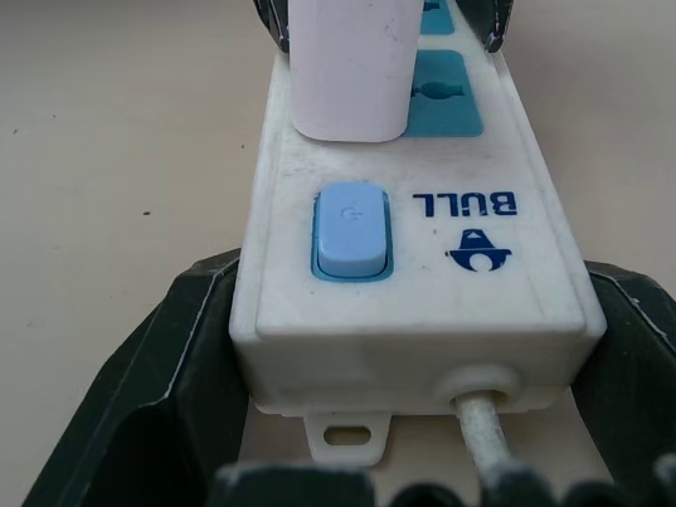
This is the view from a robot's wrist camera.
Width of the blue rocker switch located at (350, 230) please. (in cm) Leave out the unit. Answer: 1.2
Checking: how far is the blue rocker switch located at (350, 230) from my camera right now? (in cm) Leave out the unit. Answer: 7.8
